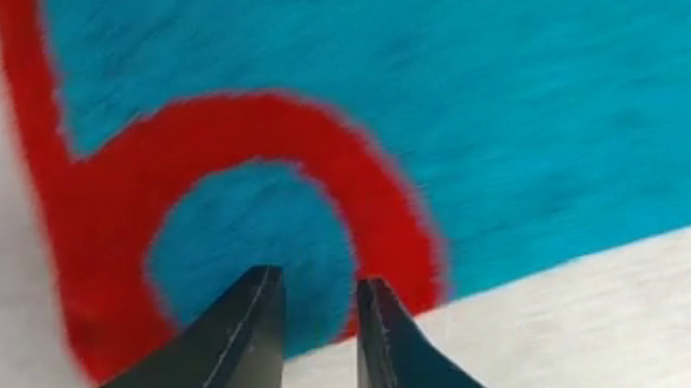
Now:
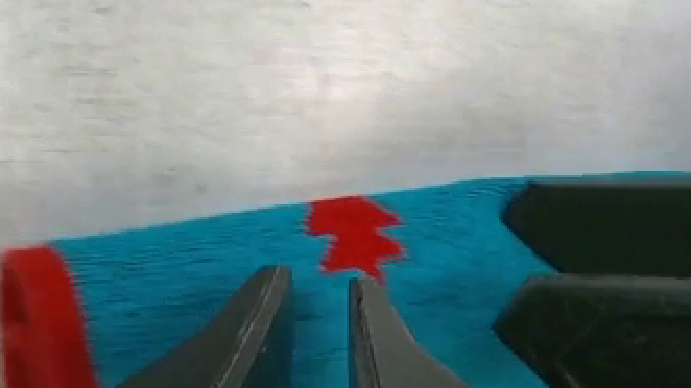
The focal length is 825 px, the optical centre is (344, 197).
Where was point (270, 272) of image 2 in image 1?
on the gripper
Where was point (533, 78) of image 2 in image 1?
out of view
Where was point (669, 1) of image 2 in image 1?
out of view
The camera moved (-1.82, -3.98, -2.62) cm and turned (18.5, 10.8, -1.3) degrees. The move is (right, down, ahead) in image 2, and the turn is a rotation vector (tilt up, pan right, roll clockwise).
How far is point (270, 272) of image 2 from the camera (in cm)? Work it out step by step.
In image 1: it moves with the camera, so can't triangulate
Depth by eye ≈ 14.3 cm
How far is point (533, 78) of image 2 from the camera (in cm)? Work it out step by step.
In image 1: out of view, so can't triangulate
Depth by eye ≈ 23.9 cm
